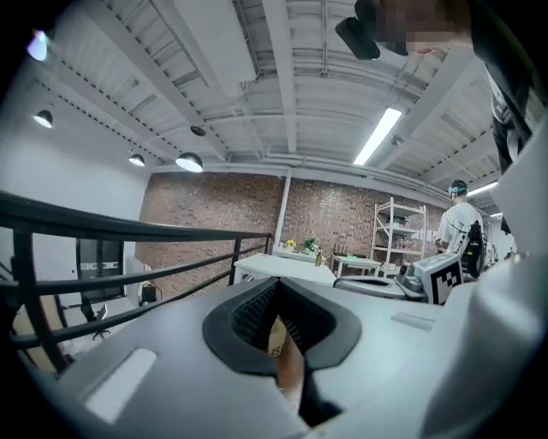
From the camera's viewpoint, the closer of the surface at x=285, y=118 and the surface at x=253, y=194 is the surface at x=285, y=118.
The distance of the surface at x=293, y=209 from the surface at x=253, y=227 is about 98 cm.
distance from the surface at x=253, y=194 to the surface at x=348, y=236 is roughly 237 cm
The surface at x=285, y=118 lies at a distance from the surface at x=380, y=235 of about 302 cm.
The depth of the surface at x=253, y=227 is 292 cm.
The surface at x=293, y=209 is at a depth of 283 cm.
